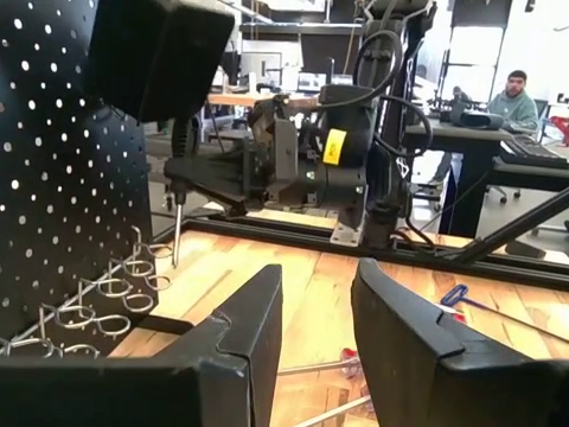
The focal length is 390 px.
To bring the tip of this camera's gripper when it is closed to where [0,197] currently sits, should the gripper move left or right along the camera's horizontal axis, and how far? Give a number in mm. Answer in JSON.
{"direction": "left", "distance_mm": 194}

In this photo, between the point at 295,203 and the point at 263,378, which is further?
the point at 295,203

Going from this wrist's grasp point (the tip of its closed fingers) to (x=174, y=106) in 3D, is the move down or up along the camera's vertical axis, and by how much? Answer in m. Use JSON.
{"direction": "up", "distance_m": 0.111}

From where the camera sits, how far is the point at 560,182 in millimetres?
1029

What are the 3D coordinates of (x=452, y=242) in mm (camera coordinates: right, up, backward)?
(332, -57, -758)

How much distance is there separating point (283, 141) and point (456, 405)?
277mm

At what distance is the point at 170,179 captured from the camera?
1.172 feet

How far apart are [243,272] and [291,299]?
0.348 feet

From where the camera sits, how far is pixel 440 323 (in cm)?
7.1

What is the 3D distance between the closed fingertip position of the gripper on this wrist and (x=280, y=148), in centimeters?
21.9

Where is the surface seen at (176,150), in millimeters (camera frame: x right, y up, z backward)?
(-100, 58, -353)

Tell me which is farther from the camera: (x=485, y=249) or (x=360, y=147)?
(x=485, y=249)

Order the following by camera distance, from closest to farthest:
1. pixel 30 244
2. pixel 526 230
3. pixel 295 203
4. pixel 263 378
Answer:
pixel 263 378 → pixel 30 244 → pixel 295 203 → pixel 526 230

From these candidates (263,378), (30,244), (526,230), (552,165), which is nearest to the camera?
(263,378)

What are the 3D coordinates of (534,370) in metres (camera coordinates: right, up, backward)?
(0.027, -0.017, -0.040)

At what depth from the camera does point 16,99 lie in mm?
253

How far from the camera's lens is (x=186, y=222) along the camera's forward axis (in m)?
0.765

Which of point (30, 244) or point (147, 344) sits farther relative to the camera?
point (147, 344)

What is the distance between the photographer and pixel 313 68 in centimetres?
504.4

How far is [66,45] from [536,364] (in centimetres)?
34.7

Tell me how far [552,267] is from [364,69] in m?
0.485

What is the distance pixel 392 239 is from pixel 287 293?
0.245m

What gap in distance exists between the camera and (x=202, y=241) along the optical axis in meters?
0.716

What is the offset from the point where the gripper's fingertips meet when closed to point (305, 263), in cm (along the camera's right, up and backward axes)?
(2.5, -6.5, -54.1)

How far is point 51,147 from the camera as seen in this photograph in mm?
284

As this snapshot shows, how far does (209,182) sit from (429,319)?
304 millimetres

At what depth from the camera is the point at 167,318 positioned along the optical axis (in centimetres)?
47.3
